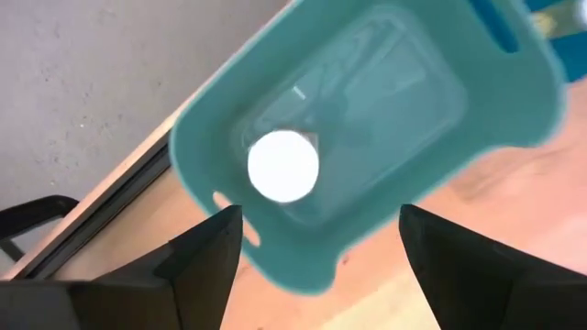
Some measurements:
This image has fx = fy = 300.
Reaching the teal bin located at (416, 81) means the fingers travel 8.4 centimetres right, 4.0 centimetres up and 14.4 centimetres forward.
